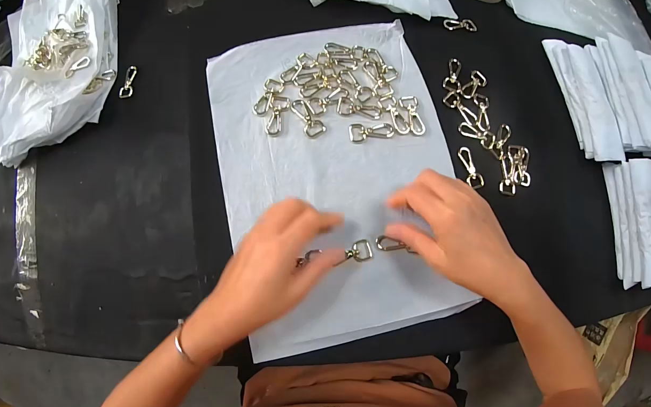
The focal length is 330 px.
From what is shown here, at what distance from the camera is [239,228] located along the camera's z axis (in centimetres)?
34.2

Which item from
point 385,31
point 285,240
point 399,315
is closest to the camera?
point 285,240

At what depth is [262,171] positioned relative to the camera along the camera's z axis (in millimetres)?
352

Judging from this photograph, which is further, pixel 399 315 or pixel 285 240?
pixel 399 315

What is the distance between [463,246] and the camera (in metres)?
0.262

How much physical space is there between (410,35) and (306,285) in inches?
12.57

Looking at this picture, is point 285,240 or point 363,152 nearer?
point 285,240

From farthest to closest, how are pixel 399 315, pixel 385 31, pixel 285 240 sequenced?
1. pixel 385 31
2. pixel 399 315
3. pixel 285 240

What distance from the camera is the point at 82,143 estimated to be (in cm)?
35.7

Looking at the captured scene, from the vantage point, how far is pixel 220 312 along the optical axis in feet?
0.877

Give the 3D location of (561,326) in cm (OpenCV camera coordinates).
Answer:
(25.5, 11.3, 26.4)

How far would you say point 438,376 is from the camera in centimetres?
39.4

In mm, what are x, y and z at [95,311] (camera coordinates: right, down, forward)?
(-293, 129, 330)

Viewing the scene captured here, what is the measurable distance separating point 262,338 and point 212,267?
94mm

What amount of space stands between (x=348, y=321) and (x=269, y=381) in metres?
0.173

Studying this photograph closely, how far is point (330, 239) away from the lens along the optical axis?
1.113 feet

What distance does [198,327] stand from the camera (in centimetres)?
26.7

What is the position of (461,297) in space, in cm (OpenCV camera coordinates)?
(15.1, 9.7, 33.0)

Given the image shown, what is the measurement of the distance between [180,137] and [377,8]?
11.80 inches

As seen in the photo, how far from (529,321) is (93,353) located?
20.74 inches

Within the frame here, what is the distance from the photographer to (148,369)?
0.839ft

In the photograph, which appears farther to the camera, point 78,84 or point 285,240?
point 78,84

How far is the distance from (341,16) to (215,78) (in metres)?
0.178
